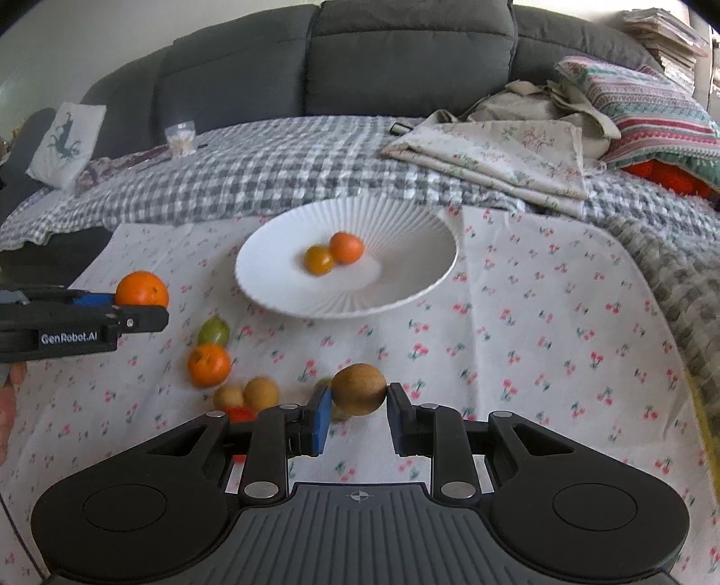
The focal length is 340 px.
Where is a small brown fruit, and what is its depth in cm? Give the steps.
Pixel: (359, 395)
Edges: (351, 365), (363, 416)
Span in pixels = √((363 − 351)² + (416 − 365)²) = 52 px
Real span ≈ 2.2 cm
Distance = focal length × real span / span in pixels = 340 × 2.2 / 52 = 14.4 cm
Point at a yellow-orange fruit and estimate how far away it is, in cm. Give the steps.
Pixel: (318, 260)
Edges: (310, 247), (325, 274)
Span in pixels = √((325 − 310)² + (274 − 247)²) = 31 px
Real span ≈ 3.2 cm
Distance = focal length × real span / span in pixels = 340 × 3.2 / 31 = 35.1 cm
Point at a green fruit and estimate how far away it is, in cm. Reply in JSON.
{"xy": [214, 330], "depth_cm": 26.5}
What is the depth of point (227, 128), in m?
0.813
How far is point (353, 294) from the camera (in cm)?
30.4
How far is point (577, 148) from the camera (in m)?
0.420
